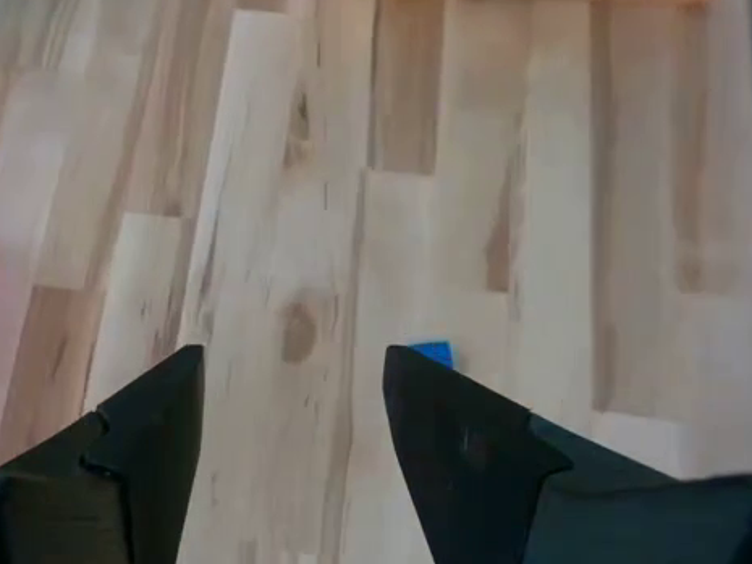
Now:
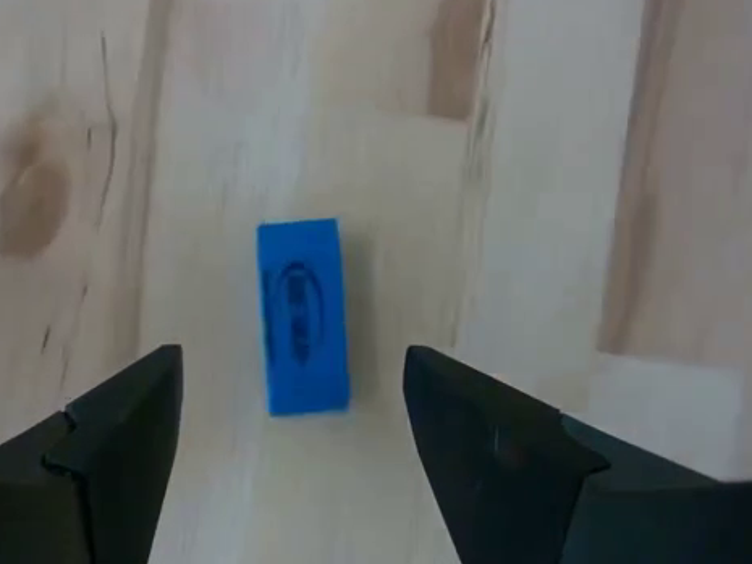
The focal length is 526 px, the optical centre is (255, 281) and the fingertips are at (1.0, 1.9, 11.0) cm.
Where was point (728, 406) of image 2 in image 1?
[674, 443]
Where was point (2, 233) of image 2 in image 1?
[284, 351]
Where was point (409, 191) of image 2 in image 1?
[483, 327]
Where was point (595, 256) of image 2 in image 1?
[585, 358]
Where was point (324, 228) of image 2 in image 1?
[444, 346]
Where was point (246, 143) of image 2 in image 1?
[400, 304]
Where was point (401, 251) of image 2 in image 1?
[482, 358]
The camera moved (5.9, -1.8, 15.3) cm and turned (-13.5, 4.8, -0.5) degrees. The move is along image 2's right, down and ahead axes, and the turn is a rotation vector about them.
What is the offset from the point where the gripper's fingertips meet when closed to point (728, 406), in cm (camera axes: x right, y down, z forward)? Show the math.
Match in image 1: (674, 443)
Lens distortion: small
With the camera's turn undone = (674, 443) rotated by (13.5, -4.8, 0.5) degrees = (590, 312)
Disparity in x = 590 - 728 = -138 px
Pixels from centre = 590 - 255 = 335 px
Depth = (focal length · move right - pixels from centre · move ahead) / disparity = (526 · 5.9 - 335 · 15.3) / (-138) = (3103.4 - 5125.5) / (-138) = -2022.1 / (-138) = 14.7 cm
Right of the camera ≈ 13.4 cm
Down from the camera ≈ 3.5 cm
From the fingertips = (right, down, depth) - fingertips = (13.4, 3.5, 14.7) - (1.0, 1.9, 11.0) = (12.4, 1.6, 3.7) cm
Between the fingers? no
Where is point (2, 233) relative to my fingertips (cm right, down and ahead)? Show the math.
Match in image 1: (284, 351)
Lens distortion: small
With the camera's turn undone = (284, 351) rotated by (13.5, -4.8, 0.5) degrees = (240, 226)
Disparity in x = 240 - 2 = 238 px
Pixels from centre = 240 - 255 = -15 px
Depth = (focal length · move right - pixels from centre · move ahead) / disparity = (526 · 5.9 - (-15) · 15.3) / 238 = (3103.4 - (-229.5)) / 238 = 3332.9 / 238 = 14.0 cm
Right of the camera = (x - centre x) · depth / focal length = (2 - 255) · 14.0 / 526 = -6.7 cm
Down from the camera = (y - centre y) · depth / focal length = (233 - 281) · 14.0 / 526 = -1.3 cm
From the fingertips = (right, down, depth) - fingertips = (-6.7, -1.3, 14.0) - (1.0, 1.9, 11.0) = (-7.7, -3.2, 3.0) cm
Between the fingers? no
